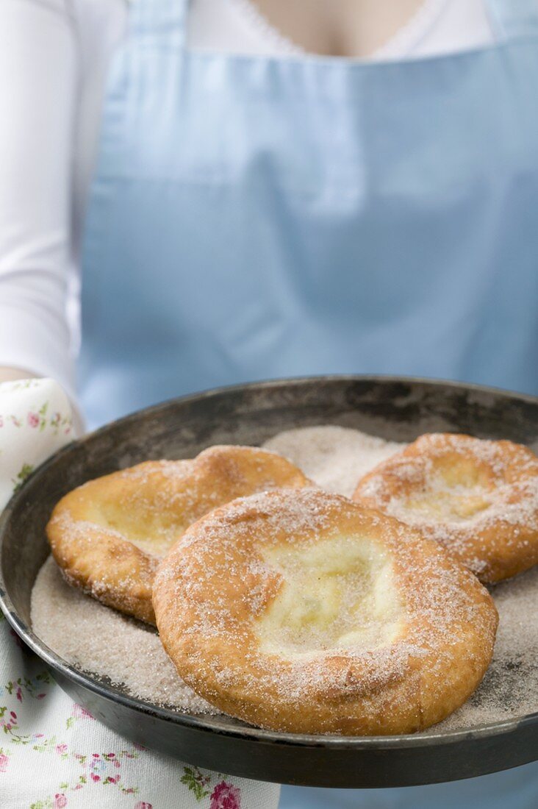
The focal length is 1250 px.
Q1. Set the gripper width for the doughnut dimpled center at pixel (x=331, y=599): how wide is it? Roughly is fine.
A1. 0.05 meters

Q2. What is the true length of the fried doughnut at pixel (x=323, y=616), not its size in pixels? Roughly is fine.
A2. 0.12 meters

